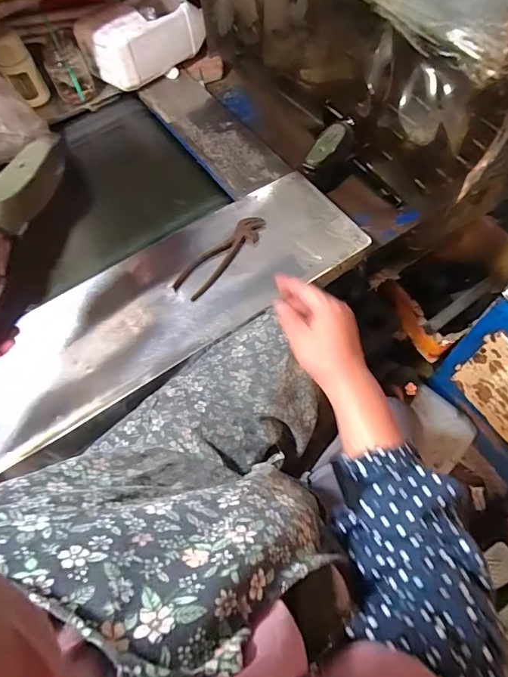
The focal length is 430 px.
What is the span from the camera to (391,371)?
1191mm

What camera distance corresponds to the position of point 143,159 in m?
0.891

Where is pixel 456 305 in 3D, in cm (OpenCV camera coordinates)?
(52.9, -8.9, 111.7)

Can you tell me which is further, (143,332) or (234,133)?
(234,133)

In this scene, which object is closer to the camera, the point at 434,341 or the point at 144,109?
the point at 144,109

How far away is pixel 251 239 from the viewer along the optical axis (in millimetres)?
756

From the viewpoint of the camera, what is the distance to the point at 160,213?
828 mm

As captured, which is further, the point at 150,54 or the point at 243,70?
the point at 243,70

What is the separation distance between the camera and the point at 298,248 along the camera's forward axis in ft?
2.445

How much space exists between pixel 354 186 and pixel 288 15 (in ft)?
1.297

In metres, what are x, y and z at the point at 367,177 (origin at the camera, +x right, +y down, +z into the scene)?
(0.264, -0.379, 0.982)

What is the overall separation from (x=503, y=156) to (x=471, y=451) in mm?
840

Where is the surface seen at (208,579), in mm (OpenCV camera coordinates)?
(-27, 141, 270)

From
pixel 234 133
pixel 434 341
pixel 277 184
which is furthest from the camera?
pixel 434 341

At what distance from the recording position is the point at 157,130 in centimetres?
94.2

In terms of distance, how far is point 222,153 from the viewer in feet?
2.855

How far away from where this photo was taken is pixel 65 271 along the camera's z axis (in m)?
0.731

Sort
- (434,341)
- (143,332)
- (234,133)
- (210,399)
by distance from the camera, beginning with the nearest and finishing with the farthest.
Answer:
(210,399), (143,332), (234,133), (434,341)

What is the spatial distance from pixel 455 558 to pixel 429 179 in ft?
2.533

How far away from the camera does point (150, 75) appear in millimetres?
979

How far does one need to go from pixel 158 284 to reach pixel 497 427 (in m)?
0.925

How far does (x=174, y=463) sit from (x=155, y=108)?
33.26 inches

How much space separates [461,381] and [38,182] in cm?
103.9
